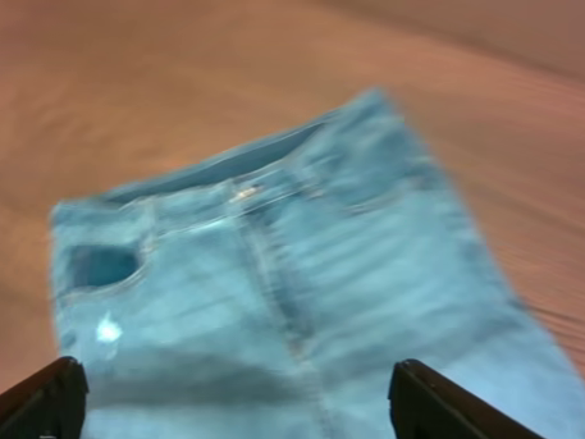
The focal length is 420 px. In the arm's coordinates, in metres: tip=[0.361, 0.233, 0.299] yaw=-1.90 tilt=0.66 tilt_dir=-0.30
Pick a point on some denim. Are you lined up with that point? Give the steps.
Denim: at (270, 270)
Where the gripper would land, going straight down: (245, 341)
Offset right in the image ≈ 0.024 m
Offset up in the image ≈ 0.068 m
Image right, in the arm's axes = (cos(yaw), sin(yaw)) = (cos(-1.90), sin(-1.90)) = (-0.323, -0.946)
Image up, in the arm's axes = (-sin(yaw), cos(yaw)) = (0.946, -0.323)
Move = offset right × image right + offset up × image up = 0.024 × (-0.323, -0.946) + 0.068 × (0.946, -0.323) = (0.057, -0.045) m
New position = tip + move = (0.361, 0.233) + (0.057, -0.045) = (0.418, 0.188) m
Distance to move = √(0.057² + (-0.045)²) = 0.073 m
Lined up (within 0.02 m)? 0.073 ≥ 0.02, so no
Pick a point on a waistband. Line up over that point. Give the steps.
Waistband: at (287, 164)
Where the gripper would land, going straight down: (245, 341)
Offset right in the image ≈ 0.044 m
Offset up in the image ≈ 0.180 m
Image right, in the arm's axes = (cos(yaw), sin(yaw)) = (cos(-1.90), sin(-1.90)) = (-0.323, -0.946)
Image up, in the arm's axes = (-sin(yaw), cos(yaw)) = (0.946, -0.323)
Move = offset right × image right + offset up × image up = 0.044 × (-0.323, -0.946) + 0.180 × (0.946, -0.323) = (0.156, -0.100) m
New position = tip + move = (0.361, 0.233) + (0.156, -0.100) = (0.517, 0.133) m
Distance to move = √(0.156² + (-0.100)²) = 0.185 m
Already lined up (within 0.02 m)? 0.185 ≥ 0.02, so no
